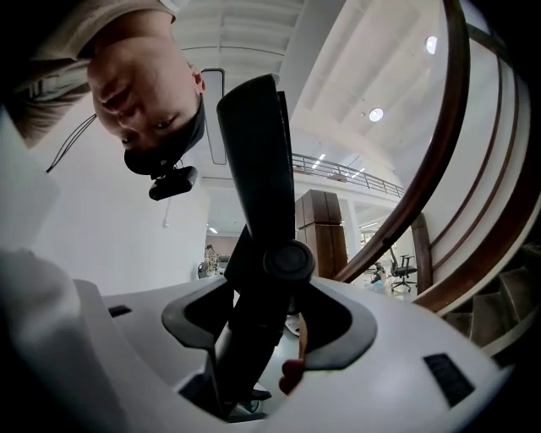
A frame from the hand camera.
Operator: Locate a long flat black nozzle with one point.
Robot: (x=258, y=187)
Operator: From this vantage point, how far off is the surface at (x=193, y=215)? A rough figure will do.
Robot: About 2.2 m.
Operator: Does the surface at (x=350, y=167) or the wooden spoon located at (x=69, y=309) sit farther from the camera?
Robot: No wooden spoon visible.
